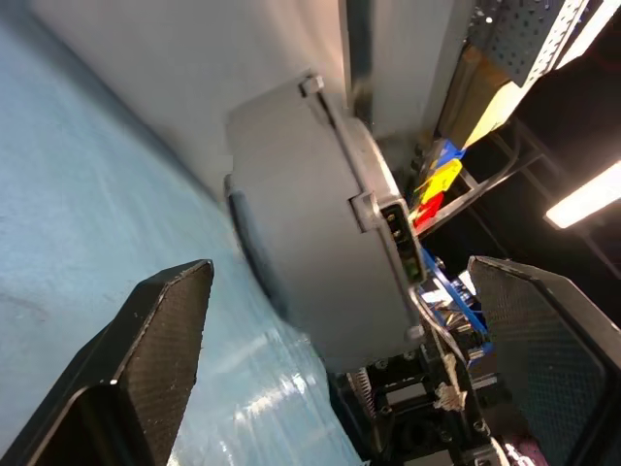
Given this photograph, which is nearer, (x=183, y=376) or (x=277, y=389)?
(x=183, y=376)

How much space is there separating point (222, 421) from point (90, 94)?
418mm

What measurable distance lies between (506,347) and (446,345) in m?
0.060

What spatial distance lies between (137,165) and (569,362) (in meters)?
0.499

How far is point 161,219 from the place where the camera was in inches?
17.30

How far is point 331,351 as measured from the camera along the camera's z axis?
114mm

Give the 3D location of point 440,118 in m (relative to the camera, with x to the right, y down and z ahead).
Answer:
(0.259, -0.240, 0.767)

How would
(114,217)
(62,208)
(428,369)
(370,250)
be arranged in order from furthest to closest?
1. (114,217)
2. (62,208)
3. (428,369)
4. (370,250)

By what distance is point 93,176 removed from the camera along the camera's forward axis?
336 millimetres

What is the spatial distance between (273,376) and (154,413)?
44.4 cm

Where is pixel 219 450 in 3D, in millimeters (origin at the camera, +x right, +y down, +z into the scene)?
(-62, 145, 260)

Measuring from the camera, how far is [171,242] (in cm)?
42.6

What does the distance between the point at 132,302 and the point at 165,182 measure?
1.707 feet

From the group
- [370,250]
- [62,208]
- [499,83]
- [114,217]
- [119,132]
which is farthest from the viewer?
[499,83]

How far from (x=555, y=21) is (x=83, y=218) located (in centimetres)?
51.7

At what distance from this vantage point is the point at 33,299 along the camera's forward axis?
184mm

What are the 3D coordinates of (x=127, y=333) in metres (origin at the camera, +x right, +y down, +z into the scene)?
(-0.031, 0.016, 0.065)

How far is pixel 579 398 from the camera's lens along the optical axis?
0.064m

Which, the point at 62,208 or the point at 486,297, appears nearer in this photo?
the point at 486,297

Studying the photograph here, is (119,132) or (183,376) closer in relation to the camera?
(183,376)

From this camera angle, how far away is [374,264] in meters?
0.097

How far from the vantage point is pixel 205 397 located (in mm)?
286

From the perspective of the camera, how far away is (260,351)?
50.1cm
